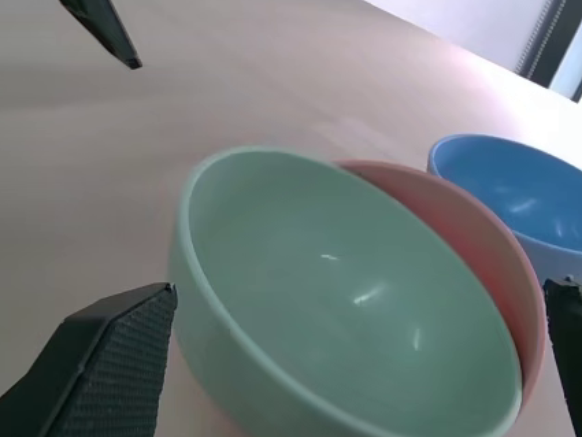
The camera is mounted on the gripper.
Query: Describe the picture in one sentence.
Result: A mint-green bowl and a pink bowl sit tilted together between dark gripper fingers on a pale table, with a blue bowl behind them.
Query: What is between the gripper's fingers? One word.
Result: Bowls
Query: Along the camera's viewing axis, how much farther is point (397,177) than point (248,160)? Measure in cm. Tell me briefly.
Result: It's 3.5 centimeters farther away.
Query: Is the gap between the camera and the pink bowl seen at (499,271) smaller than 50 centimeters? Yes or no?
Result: Yes
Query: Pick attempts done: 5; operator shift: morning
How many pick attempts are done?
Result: 5 pick attempts
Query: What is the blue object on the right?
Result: It is a bowl.
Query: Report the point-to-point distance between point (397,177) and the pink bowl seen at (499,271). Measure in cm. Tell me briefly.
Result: That's roughly 6.1 centimeters.
